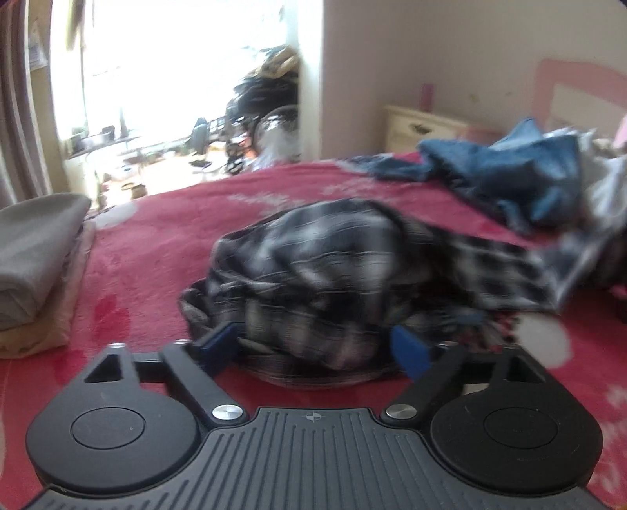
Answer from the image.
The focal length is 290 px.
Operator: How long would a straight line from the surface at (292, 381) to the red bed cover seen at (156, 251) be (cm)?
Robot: 23.5 cm
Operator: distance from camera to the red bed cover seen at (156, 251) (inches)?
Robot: 12.3 in
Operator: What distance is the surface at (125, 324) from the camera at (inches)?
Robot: 8.8 in
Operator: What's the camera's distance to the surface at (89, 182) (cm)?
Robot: 140.4 cm
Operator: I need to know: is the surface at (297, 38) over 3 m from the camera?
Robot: No
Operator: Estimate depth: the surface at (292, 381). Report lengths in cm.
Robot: 18.4 cm
